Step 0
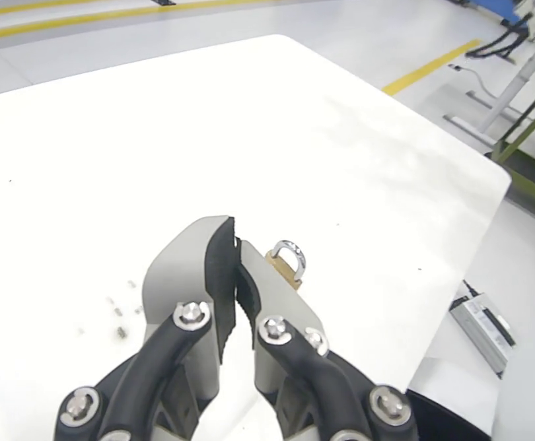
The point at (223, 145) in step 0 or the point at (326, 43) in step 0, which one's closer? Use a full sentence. Between the point at (326, 43) in step 0 and the point at (223, 145) in step 0, the one that comes first in depth is the point at (223, 145) in step 0.
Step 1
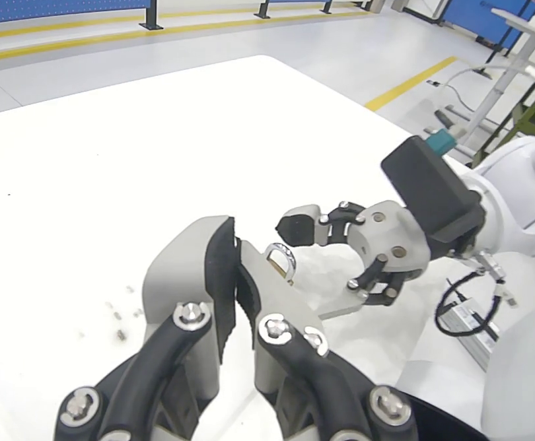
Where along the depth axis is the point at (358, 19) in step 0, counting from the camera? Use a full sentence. The range from the camera to the point at (358, 19) in step 0 is 3.26 meters.
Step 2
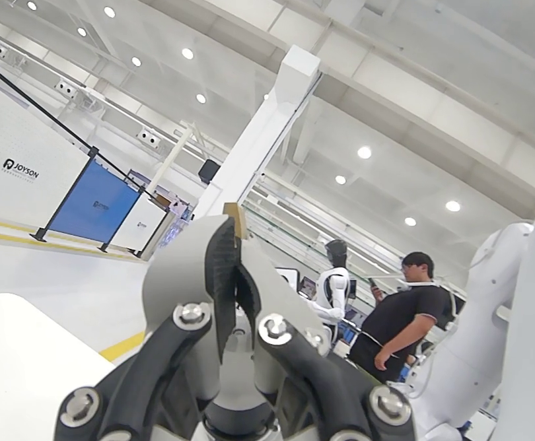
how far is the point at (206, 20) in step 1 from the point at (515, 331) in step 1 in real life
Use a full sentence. Measured in 3D, the distance from the point at (515, 331) in step 1 to the point at (206, 20) in step 1 is 3.18 meters.
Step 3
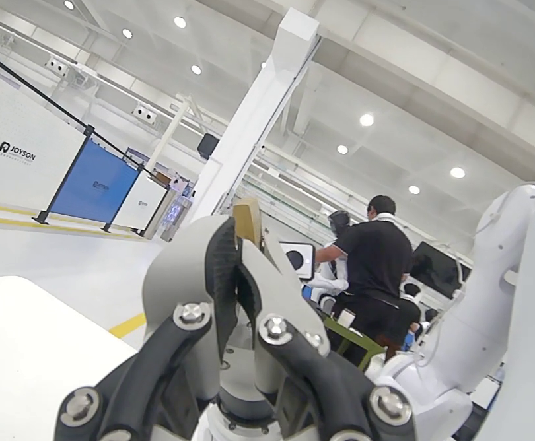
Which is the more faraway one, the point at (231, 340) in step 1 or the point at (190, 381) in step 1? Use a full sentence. When the point at (231, 340) in step 1 and the point at (190, 381) in step 1 are compared by camera distance, the farther is the point at (231, 340) in step 1.
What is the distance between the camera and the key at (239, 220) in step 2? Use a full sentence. The camera is separated from the key at (239, 220) in step 2 by 0.16 meters.
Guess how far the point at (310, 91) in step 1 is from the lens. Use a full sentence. Measured from the camera, the point at (310, 91) in step 1 is 0.72 meters away.
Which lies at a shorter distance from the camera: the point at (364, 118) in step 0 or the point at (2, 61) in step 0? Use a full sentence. Of the point at (364, 118) in step 0 and the point at (2, 61) in step 0, nearest the camera position is the point at (364, 118) in step 0.
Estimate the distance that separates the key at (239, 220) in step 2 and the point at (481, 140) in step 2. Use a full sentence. A straight line from the key at (239, 220) in step 2 to the point at (481, 140) in step 2 would be 6.59 meters long.
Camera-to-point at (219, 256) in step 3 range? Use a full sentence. Along the camera's viewing axis, the point at (219, 256) in step 3 is 0.13 meters out.
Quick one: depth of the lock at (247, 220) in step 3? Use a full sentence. The distance from the camera to the lock at (247, 220) in step 3 comes out to 0.16 meters.
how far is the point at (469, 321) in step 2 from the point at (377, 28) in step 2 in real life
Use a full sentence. The point at (469, 321) in step 2 lies at a distance from the point at (377, 28) in step 2 of about 6.53 meters.
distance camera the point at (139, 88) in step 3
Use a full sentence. Measured from the camera, the point at (139, 88) in step 3 is 7.43 meters away.
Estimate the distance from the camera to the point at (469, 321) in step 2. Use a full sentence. Measured from the camera, the point at (469, 321) in step 2 is 0.58 meters away.
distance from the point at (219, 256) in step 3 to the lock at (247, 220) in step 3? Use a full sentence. The segment joining the point at (219, 256) in step 3 and the lock at (247, 220) in step 3 has a length of 0.03 meters.
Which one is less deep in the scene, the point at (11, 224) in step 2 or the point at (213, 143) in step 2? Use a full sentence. Of the point at (11, 224) in step 2 and the point at (213, 143) in step 2, the lower depth value goes to the point at (11, 224) in step 2.
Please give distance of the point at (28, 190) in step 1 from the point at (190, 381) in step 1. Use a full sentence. A straight line from the point at (28, 190) in step 1 to the point at (190, 381) in step 1 would be 0.36 meters long.
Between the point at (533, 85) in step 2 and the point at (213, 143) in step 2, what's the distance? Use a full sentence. The 3D distance between the point at (533, 85) in step 2 and the point at (213, 143) in step 2 comes to 6.09 meters.
